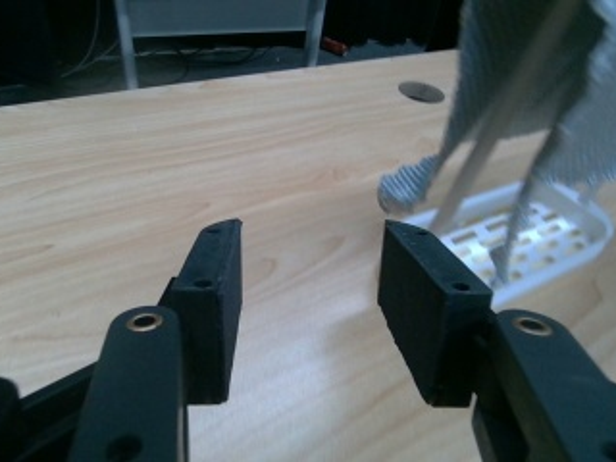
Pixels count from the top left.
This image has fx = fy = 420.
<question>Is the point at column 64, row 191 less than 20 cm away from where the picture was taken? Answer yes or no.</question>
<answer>no</answer>
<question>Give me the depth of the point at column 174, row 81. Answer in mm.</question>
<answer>1675 mm</answer>
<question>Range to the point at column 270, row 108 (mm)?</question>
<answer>382 mm</answer>
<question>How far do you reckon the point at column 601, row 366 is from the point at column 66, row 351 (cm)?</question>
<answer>27.6 cm</answer>
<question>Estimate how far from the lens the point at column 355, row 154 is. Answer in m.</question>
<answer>0.348 m</answer>
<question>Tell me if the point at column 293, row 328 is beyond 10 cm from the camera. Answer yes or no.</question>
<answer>yes</answer>
